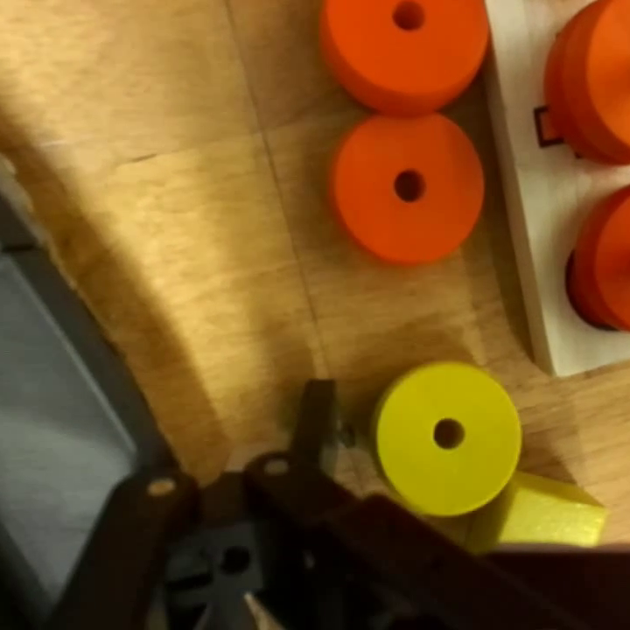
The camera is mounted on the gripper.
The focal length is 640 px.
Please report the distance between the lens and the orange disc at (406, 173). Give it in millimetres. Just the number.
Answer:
152
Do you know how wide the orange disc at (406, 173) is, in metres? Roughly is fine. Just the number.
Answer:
0.04
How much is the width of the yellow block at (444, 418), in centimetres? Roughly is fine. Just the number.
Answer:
3
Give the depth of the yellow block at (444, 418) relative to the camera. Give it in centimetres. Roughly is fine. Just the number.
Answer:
15
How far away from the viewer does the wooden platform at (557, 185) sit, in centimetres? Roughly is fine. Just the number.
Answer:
15
